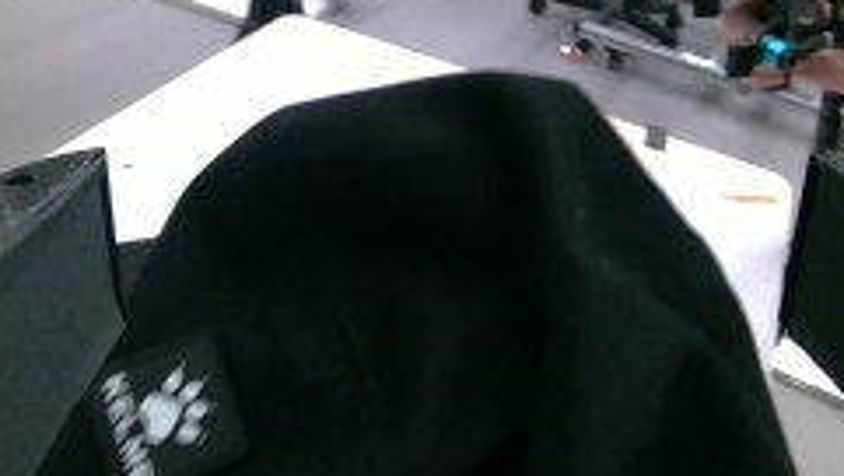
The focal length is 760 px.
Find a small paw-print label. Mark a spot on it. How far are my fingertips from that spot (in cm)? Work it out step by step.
Where the fingertips would meet: at (439, 196), depth ≈ 11.4 cm
Small paw-print label: at (162, 414), depth ≈ 17.1 cm
Forward = object depth − fingertip depth = 17.1 − 11.4 = 5.7 cm
Right of the fingertips ≈ -5.8 cm
Down from the fingertips ≈ 5.3 cm
Total distance = √(forward² + right² + down²) = √(5.7² + (-5.8)² + 5.3²) = 9.7 cm
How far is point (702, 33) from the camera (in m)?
2.533
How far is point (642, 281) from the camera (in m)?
0.144
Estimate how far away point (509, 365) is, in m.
0.144
